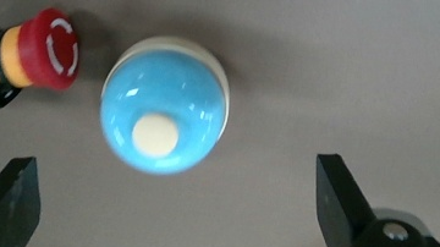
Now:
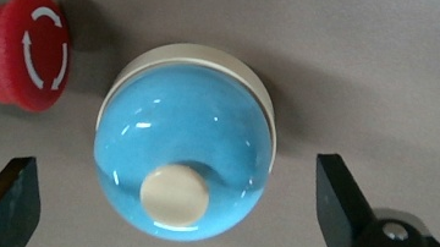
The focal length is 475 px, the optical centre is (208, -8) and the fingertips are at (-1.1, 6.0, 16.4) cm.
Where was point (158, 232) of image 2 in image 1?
[147, 165]
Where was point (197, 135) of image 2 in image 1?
[169, 96]
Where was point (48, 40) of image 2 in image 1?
[64, 41]
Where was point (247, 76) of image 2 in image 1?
[206, 55]
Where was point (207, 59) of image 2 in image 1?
[177, 45]
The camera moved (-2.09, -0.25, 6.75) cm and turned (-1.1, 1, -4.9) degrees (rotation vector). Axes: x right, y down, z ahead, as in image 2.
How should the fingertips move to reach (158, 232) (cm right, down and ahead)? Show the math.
Same point in image 1: (147, 165)
Lens distortion: small
Without the rotation = (147, 165) rotated by (1.1, -1, 4.9) degrees = (125, 149)
Disparity in y = 149 - 232 = -83 px
Pixels from centre = 149 - (-8) = 157 px
Depth = (focal length × move down - pixels from centre × move ahead) / disparity = (475 × (-0.25) - 157 × 6.75) / (-83) = (-118.75 - 1059.75) / (-83) = -1178.5 / (-83) = 14.2 cm
Right of the camera = (x - centre x) × depth / focal length = (158 - 208) × 14.2 / 475 = -1.5 cm
Down from the camera = (y - centre y) × depth / focal length = (232 - (-8)) × 14.2 / 475 = 7.2 cm
Offset = (right, down, depth) - fingertips = (-1.5, 7.2, 14.2) - (-1.1, 6.0, 16.4) = (-0.4, 1.2, -2.2) cm
Is that point where the fingertips would close? maybe
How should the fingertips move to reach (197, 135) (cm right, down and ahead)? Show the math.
Same point in image 1: (169, 96)
Lens distortion: small
Without the rotation = (169, 96) rotated by (1.1, -1, 4.9) degrees = (152, 83)
Disparity in y = 83 - 135 = -52 px
Pixels from centre = 83 - (-8) = 91 px
Depth = (focal length × move down - pixels from centre × move ahead) / disparity = (475 × (-0.25) - 91 × 6.75) / (-52) = (-118.75 - 614.25) / (-52) = -733 / (-52) = 14.1 cm
Right of the camera = (x - centre x) × depth / focal length = (197 - 208) × 14.1 / 475 = -0.3 cm
Down from the camera = (y - centre y) × depth / focal length = (135 - (-8)) × 14.1 / 475 = 4.2 cm
Offset = (right, down, depth) - fingertips = (-0.3, 4.2, 14.1) - (-1.1, 6.0, 16.4) = (0.8, -1.8, -2.3) cm
Is that point where the fingertips would close? no
